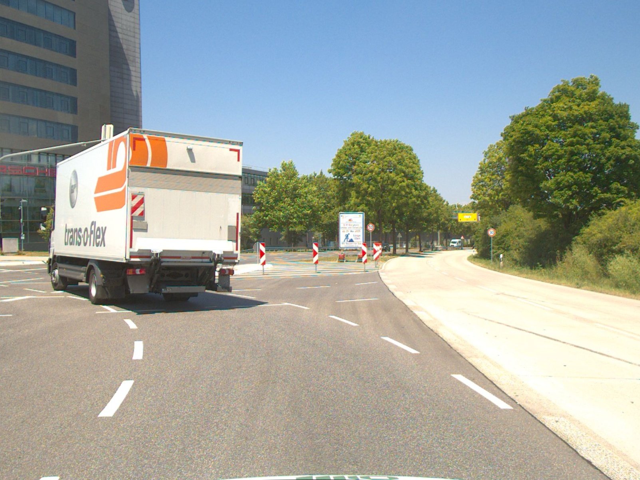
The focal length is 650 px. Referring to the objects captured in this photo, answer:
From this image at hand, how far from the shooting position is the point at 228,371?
7411 millimetres

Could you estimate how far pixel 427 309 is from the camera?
15.0 metres

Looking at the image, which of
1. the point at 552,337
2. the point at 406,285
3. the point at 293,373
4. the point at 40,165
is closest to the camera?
the point at 293,373

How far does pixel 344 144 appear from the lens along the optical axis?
7310cm

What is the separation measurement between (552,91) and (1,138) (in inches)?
2398

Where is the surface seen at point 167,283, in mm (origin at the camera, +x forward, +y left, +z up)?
(13559, 3211, -869)

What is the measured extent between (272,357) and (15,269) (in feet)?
85.1

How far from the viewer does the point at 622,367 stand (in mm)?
8267

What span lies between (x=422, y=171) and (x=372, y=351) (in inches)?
2665

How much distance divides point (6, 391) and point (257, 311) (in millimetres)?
7593

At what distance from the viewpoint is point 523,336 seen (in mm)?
10867

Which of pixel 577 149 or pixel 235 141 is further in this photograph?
pixel 577 149

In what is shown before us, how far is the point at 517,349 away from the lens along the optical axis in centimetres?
939

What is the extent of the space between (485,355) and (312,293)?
419 inches

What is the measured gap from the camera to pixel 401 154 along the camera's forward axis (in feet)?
232

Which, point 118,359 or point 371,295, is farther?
point 371,295

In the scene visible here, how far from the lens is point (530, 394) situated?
6.56 m

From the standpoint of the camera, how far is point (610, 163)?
37.5m

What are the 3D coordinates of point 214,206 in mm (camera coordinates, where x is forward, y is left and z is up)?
(13487, 2212, 667)

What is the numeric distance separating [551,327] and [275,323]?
16.7 ft

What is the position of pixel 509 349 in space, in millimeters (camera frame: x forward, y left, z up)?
(9351, -2723, -1502)

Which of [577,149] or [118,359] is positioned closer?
[118,359]

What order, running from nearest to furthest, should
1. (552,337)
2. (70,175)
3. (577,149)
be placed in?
(552,337)
(70,175)
(577,149)
